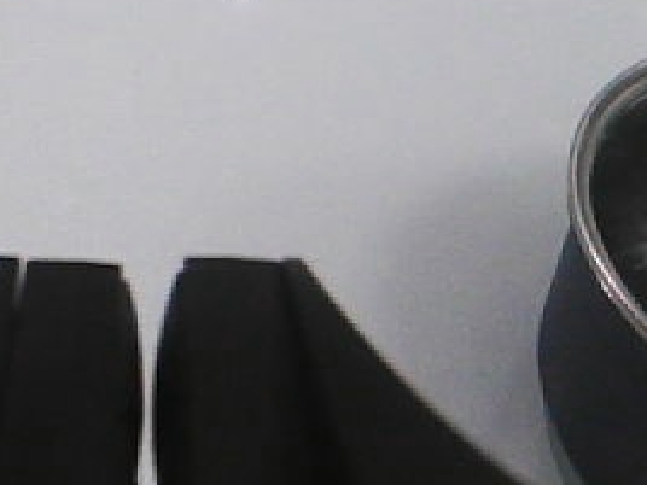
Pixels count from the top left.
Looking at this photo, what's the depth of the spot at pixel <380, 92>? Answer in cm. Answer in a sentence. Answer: The spot at pixel <380, 92> is at a depth of 52.5cm.
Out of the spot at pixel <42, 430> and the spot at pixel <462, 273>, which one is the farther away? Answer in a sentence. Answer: Looking at the spot at pixel <42, 430> and the spot at pixel <462, 273>, the one further back is the spot at pixel <462, 273>.
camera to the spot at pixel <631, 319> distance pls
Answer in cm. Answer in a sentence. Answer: The distance between the lens and the spot at pixel <631, 319> is 33.3cm.
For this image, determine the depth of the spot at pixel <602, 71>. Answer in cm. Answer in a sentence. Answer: In this image, the depth of the spot at pixel <602, 71> is roughly 54.8cm.
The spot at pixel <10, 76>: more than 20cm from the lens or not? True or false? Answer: True
